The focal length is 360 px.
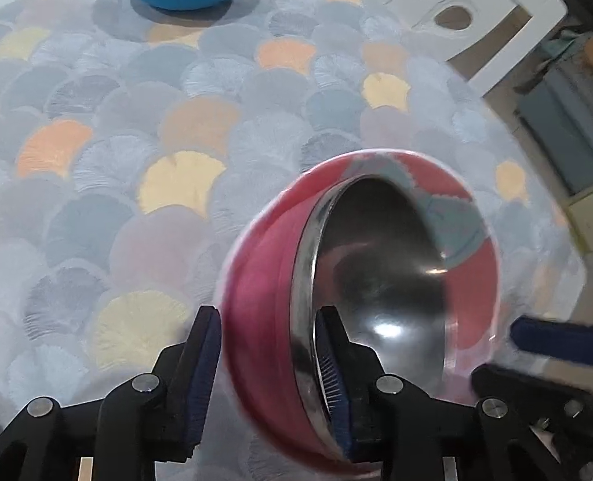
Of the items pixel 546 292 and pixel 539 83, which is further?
pixel 539 83

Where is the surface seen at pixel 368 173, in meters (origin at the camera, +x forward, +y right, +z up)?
(0.155, 0.032, 0.030)

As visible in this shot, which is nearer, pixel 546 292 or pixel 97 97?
pixel 97 97

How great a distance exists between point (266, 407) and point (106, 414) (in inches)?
2.45

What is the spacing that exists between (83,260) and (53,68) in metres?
0.162

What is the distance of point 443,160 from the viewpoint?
27.1 centimetres

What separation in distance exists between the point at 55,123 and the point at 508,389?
289 mm

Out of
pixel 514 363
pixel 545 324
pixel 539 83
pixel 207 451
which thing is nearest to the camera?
pixel 545 324

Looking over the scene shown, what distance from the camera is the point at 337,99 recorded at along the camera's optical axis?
260 mm

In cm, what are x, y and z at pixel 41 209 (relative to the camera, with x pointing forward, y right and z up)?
(17.3, -15.2, 1.8)

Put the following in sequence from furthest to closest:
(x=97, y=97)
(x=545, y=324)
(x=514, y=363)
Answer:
(x=514, y=363)
(x=97, y=97)
(x=545, y=324)

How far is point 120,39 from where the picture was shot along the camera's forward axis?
0.227m

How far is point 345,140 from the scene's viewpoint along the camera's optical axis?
0.248 m

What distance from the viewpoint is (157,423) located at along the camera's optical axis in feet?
0.223

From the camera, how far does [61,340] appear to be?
0.512ft

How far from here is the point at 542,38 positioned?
0.947 feet

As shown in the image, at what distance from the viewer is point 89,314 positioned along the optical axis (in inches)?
6.52

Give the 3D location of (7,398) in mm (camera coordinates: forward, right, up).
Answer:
(134, -157, -91)

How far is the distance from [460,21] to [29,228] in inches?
19.59

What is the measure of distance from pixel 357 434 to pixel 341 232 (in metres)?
0.101

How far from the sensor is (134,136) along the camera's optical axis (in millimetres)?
205

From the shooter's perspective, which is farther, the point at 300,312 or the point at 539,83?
the point at 539,83

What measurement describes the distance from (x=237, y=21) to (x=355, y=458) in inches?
12.41
